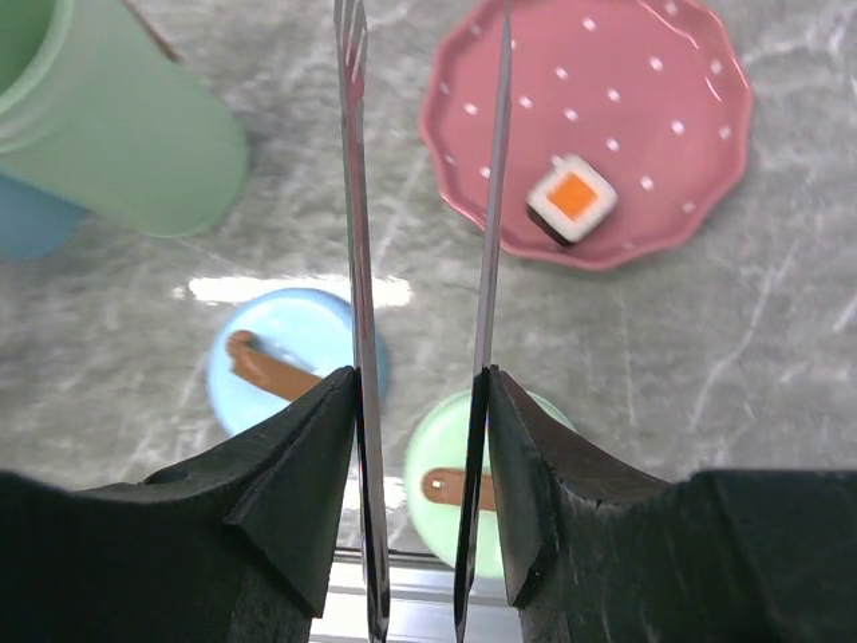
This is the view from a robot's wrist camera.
Query: If you covered the left half of this photo with your hand, would most of the pink dotted plate seen at (632,86) still be visible?
Result: Yes
Query: The pink dotted plate seen at (632,86) gets reached by a sideways scan starting at the image centre if the scan goes which way, right or left?
Result: Right
